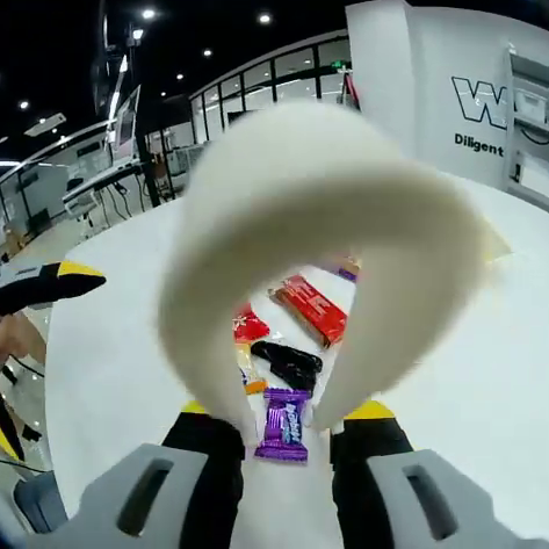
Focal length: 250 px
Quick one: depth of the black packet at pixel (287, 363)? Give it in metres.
~0.15m.
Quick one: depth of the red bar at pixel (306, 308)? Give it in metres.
~0.18m.
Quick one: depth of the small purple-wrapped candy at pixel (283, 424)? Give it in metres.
~0.12m.
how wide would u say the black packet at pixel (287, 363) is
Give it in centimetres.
~2cm.
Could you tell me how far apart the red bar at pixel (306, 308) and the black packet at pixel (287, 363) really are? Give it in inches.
~2in.
